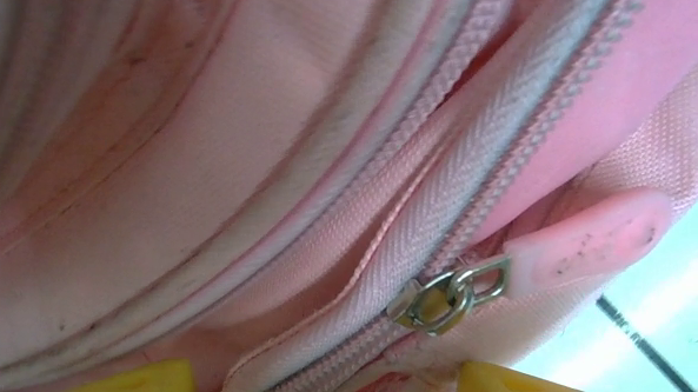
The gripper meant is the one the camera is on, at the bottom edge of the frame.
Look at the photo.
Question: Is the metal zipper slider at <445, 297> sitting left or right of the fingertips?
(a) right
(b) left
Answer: a

